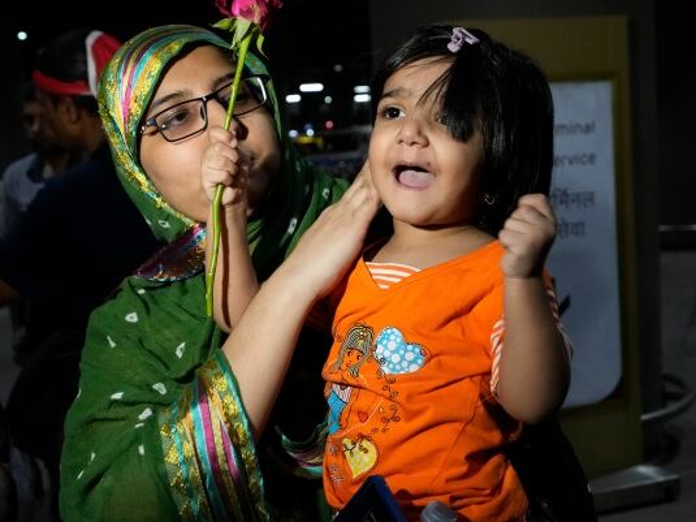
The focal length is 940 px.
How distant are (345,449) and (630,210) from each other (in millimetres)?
2924

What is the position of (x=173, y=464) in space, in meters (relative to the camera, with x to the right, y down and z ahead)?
(-0.21, 0.25, 1.16)

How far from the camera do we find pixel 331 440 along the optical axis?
1.30m

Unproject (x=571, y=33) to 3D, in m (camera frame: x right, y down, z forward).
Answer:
(0.88, -0.90, 3.66)

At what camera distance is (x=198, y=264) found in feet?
4.36

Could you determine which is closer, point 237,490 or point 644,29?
point 237,490

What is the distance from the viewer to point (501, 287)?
1199 millimetres

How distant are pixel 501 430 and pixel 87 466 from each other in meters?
0.54

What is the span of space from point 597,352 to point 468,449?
285 cm

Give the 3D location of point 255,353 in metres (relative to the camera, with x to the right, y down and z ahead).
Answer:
(-0.11, 0.11, 1.15)

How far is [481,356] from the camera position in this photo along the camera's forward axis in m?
1.21

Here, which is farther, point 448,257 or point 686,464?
point 686,464

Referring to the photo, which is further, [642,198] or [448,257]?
[642,198]

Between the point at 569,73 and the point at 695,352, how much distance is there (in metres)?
3.62

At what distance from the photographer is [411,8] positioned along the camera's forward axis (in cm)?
380

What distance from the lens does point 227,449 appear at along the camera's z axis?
1.16 meters

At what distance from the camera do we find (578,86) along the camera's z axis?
3.74m

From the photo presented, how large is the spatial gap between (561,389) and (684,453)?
3.90m

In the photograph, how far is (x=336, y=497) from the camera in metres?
1.29

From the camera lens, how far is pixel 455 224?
4.31ft

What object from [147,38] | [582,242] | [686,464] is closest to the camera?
[147,38]

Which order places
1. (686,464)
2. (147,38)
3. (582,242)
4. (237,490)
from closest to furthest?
1. (237,490)
2. (147,38)
3. (582,242)
4. (686,464)

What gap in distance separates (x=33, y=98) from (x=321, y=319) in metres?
3.84
